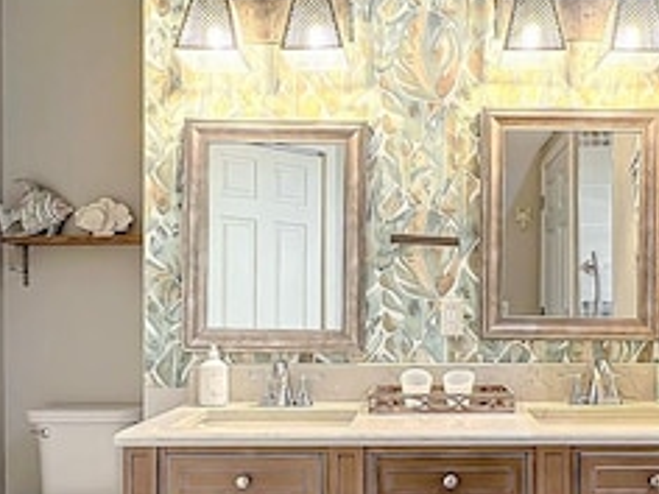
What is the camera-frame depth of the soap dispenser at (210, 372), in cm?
332.2
